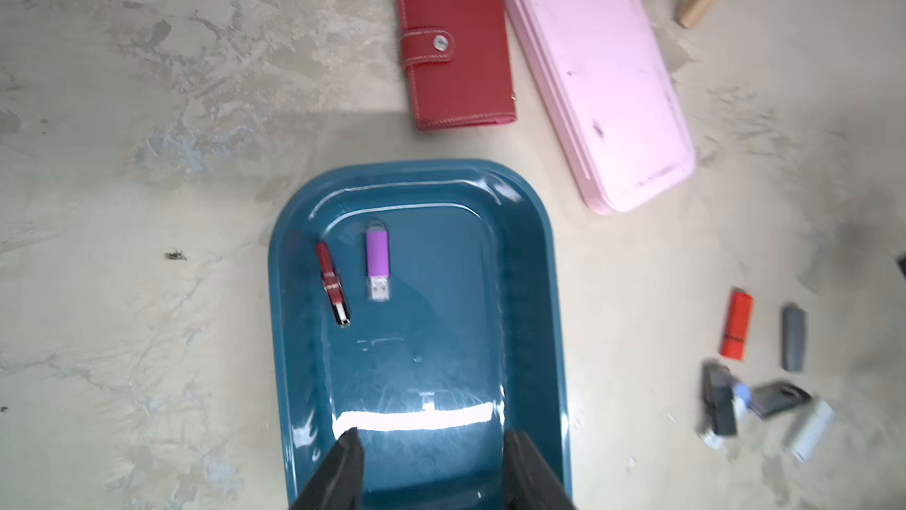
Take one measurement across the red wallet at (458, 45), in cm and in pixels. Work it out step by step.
Real size ≈ 7.4 cm
Edge pixels: (401, 52), (506, 41)
Size in pixels = sqrt((506 - 401)^2 + (52 - 41)^2) = 106 px
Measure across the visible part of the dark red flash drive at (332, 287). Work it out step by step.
Real size ≈ 5.6 cm
Edge pixels: (317, 243), (346, 326)
Size in pixels = sqrt((346 - 317)^2 + (326 - 243)^2) = 88 px
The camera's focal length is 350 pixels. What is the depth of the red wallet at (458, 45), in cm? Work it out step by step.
Depth = focal length * real size / size in pixels = 350 * 7.4 / 106 = 24.4 cm
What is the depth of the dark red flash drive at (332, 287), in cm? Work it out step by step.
Depth = focal length * real size / size in pixels = 350 * 5.6 / 88 = 22.3 cm
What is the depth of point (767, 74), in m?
0.305
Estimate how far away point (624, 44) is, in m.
0.248
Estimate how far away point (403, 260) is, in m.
0.255
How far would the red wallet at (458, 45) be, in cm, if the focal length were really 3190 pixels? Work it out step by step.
Depth = focal length * real size / size in pixels = 3190 * 7.4 / 106 = 222.7 cm
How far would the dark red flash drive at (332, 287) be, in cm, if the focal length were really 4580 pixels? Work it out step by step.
Depth = focal length * real size / size in pixels = 4580 * 5.6 / 88 = 291.5 cm
